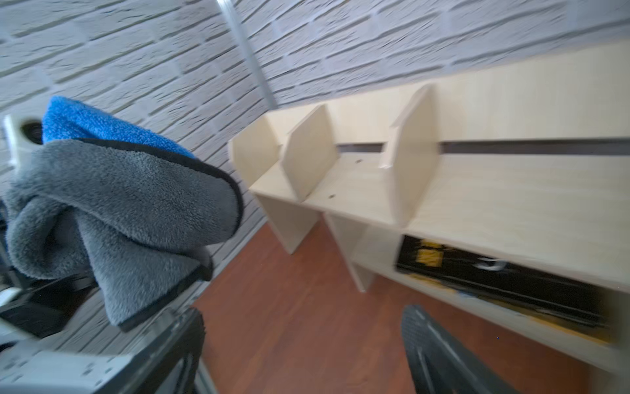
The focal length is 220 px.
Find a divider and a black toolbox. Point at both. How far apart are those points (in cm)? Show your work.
Divider: at (410, 158), depth: about 26.5 cm
Black toolbox: at (480, 275), depth: about 29.0 cm
Gap in the image plane: about 17.4 cm
Depth gap = 29.0 - 26.5 = 2.5 cm
Straight-line distance = sqrt(gap in the image plane^2 + depth gap^2) = sqrt(17.4^2 + 2.5^2) = 17.6 cm
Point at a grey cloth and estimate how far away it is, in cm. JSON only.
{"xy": [116, 208], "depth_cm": 11.4}
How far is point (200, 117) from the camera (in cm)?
73.8
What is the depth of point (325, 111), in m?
0.418
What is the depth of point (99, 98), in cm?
56.2
